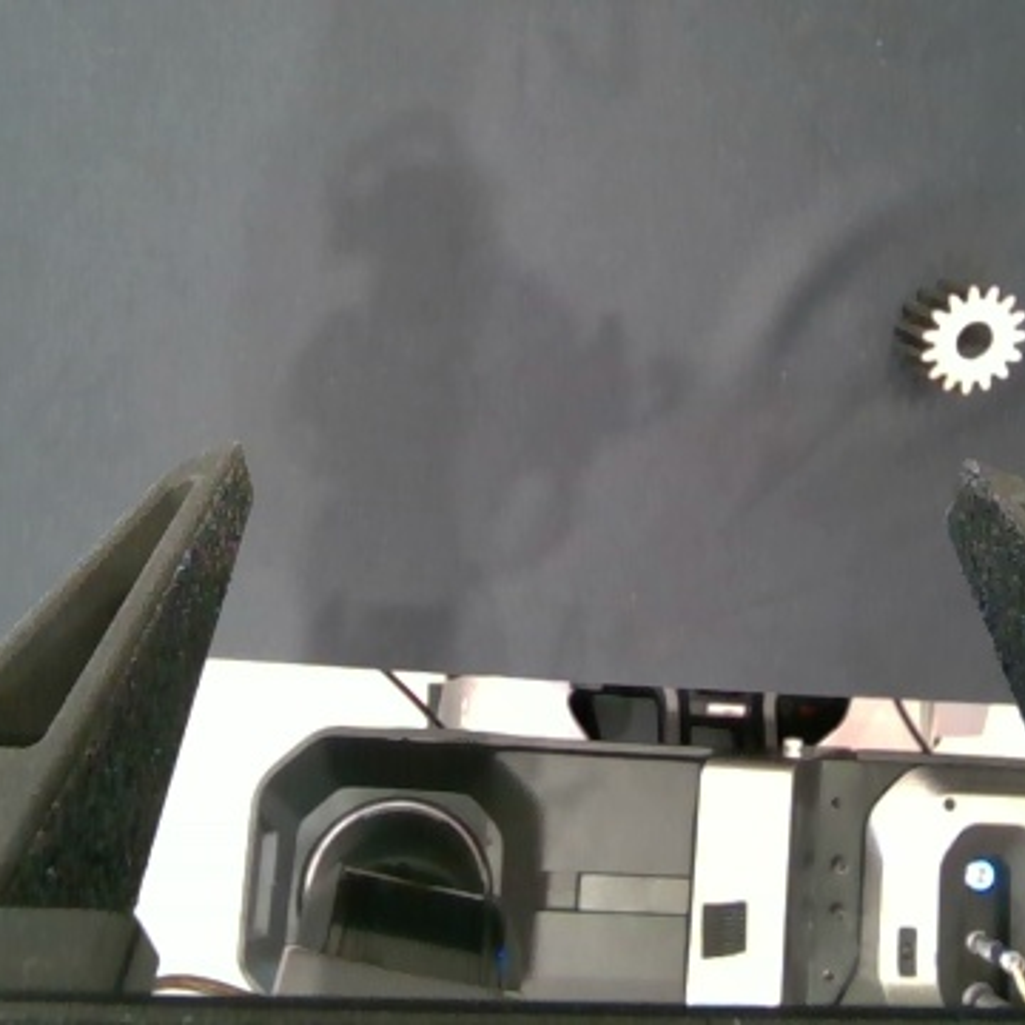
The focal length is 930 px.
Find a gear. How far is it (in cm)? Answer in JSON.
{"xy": [963, 337], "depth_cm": 36.3}
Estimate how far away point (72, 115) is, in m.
0.327
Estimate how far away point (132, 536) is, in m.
0.101
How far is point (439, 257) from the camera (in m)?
0.355
